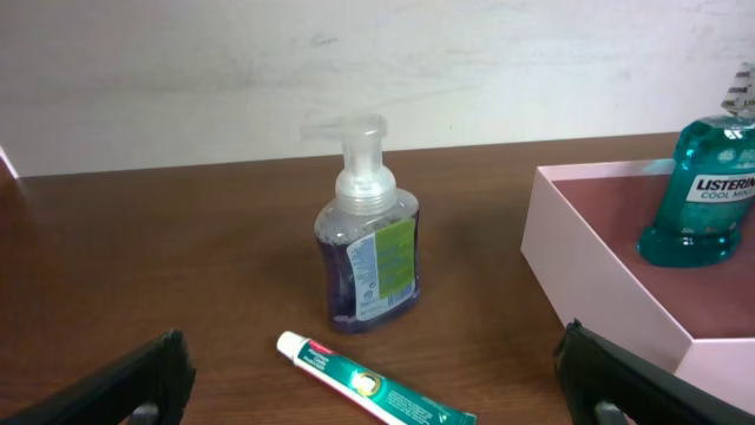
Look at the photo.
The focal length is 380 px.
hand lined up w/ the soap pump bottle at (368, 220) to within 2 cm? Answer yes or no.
No.

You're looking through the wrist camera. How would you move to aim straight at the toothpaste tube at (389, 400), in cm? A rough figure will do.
Right 1 cm, down 14 cm.

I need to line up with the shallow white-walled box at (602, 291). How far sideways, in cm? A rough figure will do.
Right 14 cm.

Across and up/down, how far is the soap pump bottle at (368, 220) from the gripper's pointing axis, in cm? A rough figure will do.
Left 1 cm, down 4 cm.

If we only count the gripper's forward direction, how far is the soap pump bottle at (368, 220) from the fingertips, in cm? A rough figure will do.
Around 16 cm.

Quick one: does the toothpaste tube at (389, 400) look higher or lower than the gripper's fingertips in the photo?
Lower.

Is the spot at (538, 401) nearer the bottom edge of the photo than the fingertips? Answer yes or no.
Yes.

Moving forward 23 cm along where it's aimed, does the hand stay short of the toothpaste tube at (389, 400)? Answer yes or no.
No.

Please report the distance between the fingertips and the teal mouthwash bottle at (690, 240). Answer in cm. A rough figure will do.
Around 36 cm.

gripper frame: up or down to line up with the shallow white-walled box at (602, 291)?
Down.

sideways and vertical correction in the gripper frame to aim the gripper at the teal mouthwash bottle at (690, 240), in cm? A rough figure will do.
Right 27 cm, down 9 cm.

